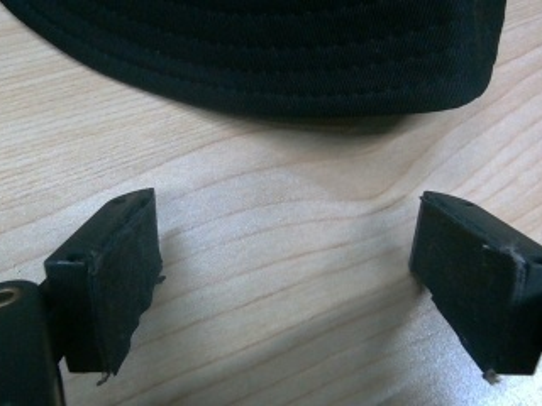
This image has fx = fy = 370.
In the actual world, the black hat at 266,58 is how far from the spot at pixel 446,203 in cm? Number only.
6.4
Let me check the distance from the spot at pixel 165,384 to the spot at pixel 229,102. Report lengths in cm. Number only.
8.2
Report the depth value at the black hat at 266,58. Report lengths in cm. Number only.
10.9
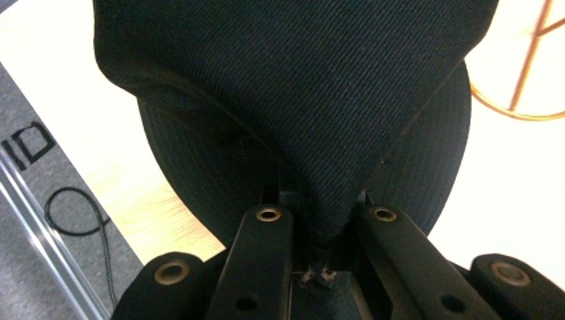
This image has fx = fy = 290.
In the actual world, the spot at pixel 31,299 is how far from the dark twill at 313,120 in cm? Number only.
129.6
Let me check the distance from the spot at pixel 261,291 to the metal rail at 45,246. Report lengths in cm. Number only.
120.7
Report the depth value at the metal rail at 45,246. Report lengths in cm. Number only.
94.2
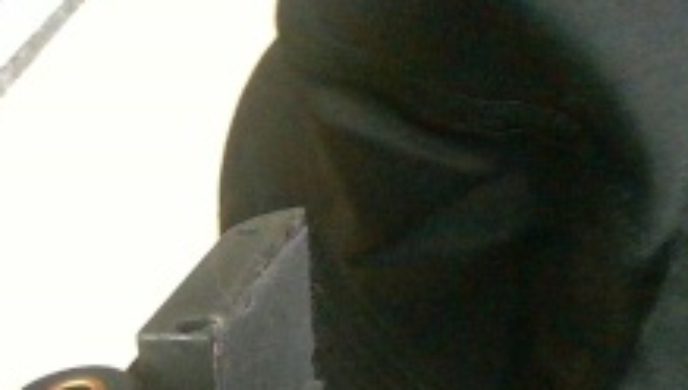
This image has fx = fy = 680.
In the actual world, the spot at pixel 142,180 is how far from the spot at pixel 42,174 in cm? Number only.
6.3
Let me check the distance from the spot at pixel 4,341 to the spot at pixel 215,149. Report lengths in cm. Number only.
15.8
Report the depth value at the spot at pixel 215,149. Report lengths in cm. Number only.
43.2
